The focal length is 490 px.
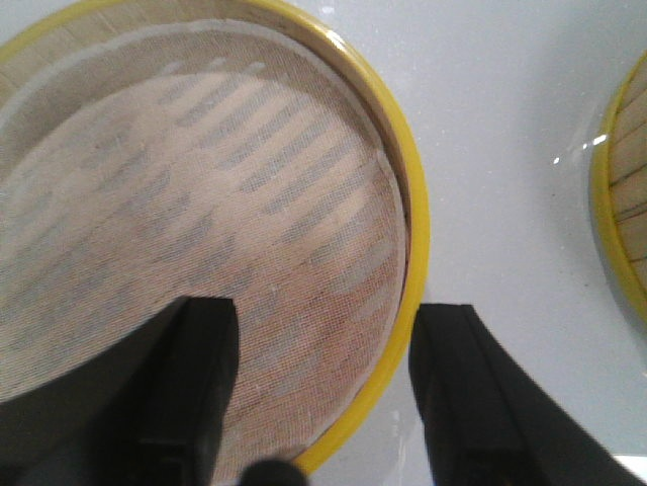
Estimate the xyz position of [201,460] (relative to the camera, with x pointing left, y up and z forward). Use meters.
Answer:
(0.020, -0.038, 0.080)

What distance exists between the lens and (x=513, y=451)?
73 mm

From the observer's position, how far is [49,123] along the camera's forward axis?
0.25 metres

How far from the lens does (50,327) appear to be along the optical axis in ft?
0.77

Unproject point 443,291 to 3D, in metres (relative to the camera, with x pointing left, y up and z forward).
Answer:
(-0.059, -0.035, 0.246)

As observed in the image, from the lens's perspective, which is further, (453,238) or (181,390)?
(453,238)

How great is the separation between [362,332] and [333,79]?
0.378ft

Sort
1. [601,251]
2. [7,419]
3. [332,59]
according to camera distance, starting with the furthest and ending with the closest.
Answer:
[601,251] > [332,59] > [7,419]

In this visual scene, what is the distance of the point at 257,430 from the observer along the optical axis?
0.21m

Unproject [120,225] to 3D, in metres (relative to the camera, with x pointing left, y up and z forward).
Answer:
(0.099, -0.002, 0.242)

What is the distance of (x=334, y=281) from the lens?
22.4 centimetres

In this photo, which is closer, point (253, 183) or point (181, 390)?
point (181, 390)

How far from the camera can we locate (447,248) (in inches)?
9.84

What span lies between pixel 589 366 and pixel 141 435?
21.9cm

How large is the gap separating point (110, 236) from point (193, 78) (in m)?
0.09

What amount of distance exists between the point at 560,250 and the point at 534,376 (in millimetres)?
62

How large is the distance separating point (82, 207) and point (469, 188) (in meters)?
0.19

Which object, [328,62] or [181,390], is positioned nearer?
[181,390]

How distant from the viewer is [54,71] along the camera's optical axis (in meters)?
0.24

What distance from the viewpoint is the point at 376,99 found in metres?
0.20

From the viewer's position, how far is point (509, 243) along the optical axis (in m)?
0.25

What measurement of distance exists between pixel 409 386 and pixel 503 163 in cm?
12.1

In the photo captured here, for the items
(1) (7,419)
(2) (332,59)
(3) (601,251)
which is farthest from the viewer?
(3) (601,251)
